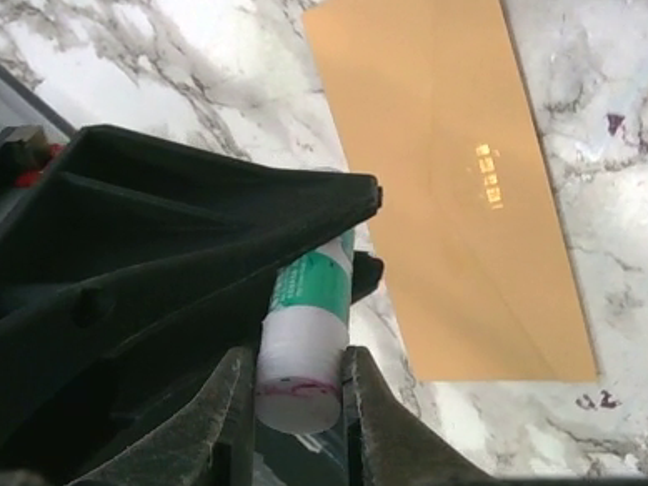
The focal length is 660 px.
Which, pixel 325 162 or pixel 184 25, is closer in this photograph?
pixel 325 162

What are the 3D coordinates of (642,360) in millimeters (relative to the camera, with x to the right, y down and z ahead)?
(151, 56, 303)

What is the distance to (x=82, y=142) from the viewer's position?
0.551ft

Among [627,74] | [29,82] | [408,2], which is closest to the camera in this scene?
[627,74]

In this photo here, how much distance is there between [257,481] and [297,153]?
0.904ft

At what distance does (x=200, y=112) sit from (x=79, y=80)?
0.134 metres

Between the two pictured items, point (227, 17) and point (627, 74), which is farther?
point (227, 17)

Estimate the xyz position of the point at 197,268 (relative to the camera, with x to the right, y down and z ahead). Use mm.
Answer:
(-28, 6, 145)

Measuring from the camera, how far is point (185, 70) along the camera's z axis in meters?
0.433

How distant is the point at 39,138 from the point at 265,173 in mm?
58

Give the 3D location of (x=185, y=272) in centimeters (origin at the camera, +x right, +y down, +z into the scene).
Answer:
(-3.0, 0.7, 14.4)

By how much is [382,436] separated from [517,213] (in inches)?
9.71

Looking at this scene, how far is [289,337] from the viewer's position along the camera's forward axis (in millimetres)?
144

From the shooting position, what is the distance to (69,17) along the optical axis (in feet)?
1.612

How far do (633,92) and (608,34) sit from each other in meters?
0.026

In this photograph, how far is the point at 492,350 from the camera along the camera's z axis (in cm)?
34.9

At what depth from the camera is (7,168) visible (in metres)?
0.161

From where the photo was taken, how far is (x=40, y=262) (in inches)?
5.73

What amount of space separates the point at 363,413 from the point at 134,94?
42.1 cm

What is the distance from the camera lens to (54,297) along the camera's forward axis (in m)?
0.124

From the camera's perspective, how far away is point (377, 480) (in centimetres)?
7.5

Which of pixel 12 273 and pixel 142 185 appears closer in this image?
pixel 12 273

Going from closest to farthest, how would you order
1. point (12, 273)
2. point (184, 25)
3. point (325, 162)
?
point (12, 273) → point (325, 162) → point (184, 25)
